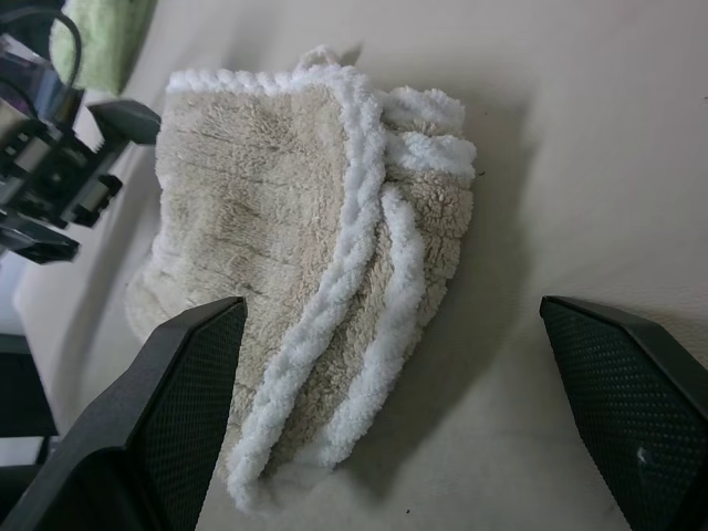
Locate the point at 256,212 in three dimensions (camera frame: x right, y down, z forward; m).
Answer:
(-0.031, -0.018, 0.152)

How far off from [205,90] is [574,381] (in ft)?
0.52

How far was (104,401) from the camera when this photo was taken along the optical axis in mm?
61

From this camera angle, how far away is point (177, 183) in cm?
17.8

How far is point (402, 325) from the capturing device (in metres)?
0.10

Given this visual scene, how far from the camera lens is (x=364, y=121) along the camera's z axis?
110 mm

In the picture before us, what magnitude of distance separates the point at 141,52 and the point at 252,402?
0.43 m

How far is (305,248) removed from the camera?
12.9cm

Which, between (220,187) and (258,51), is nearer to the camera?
(220,187)

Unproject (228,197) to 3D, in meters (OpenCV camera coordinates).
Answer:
(-0.043, -0.025, 0.160)

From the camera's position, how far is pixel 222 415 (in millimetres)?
83

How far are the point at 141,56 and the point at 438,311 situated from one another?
0.44 m

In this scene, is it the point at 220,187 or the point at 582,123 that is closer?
the point at 582,123

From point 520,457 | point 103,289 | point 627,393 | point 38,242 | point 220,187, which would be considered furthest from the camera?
point 103,289

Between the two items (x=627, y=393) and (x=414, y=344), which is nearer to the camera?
(x=627, y=393)

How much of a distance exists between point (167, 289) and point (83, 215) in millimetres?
131

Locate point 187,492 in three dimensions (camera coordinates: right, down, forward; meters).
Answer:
(-0.025, 0.035, 0.067)

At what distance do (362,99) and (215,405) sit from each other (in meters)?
0.08

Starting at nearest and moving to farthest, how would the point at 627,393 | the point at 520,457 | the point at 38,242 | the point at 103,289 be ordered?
the point at 627,393
the point at 520,457
the point at 38,242
the point at 103,289

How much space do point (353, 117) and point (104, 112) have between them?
0.743 ft

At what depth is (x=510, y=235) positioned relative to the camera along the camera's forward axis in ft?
0.37

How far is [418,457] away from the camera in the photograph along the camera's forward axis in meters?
0.11

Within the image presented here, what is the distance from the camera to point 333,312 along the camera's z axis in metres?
0.11
